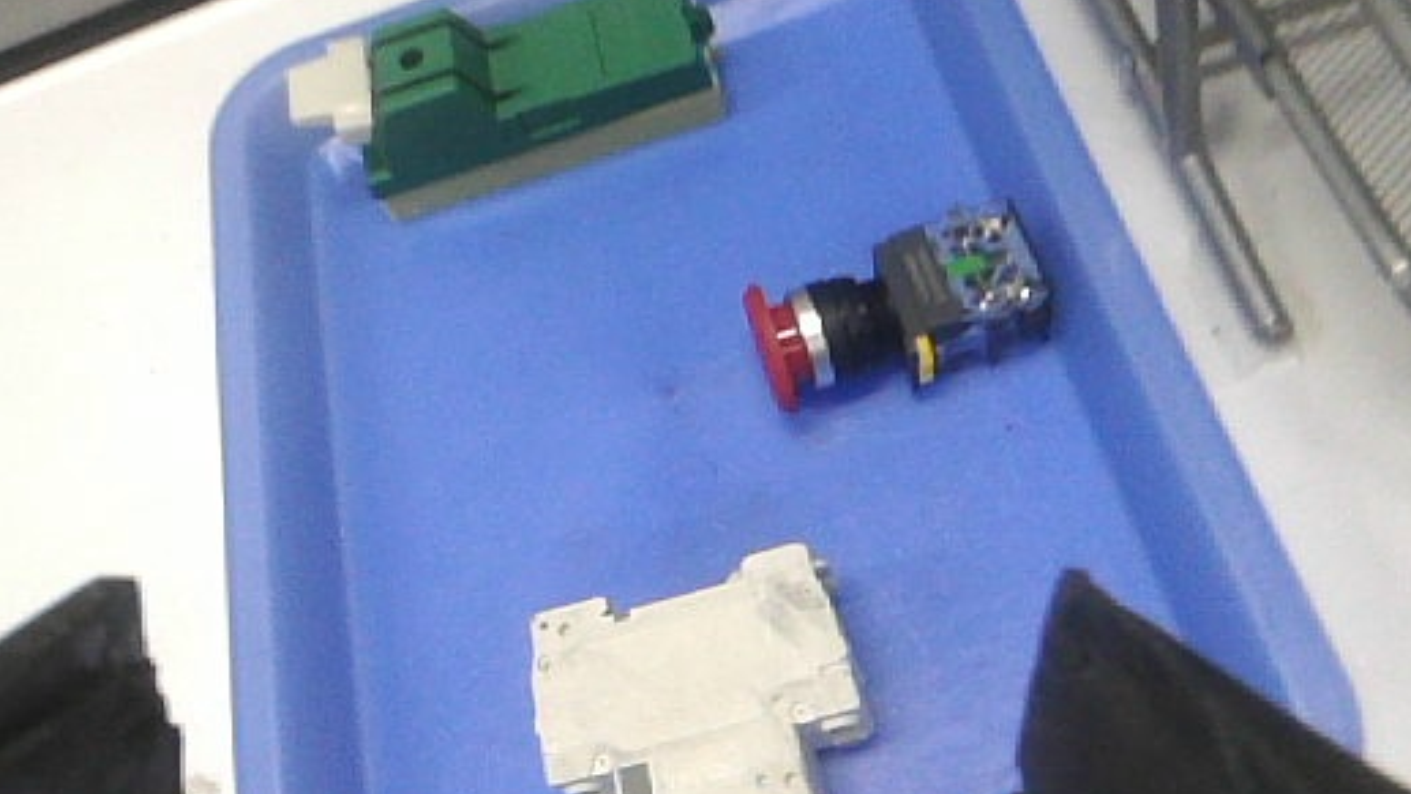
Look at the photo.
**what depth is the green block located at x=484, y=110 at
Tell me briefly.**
About 41.3 cm from the camera.

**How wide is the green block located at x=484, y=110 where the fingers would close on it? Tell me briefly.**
roughly 4.7 cm

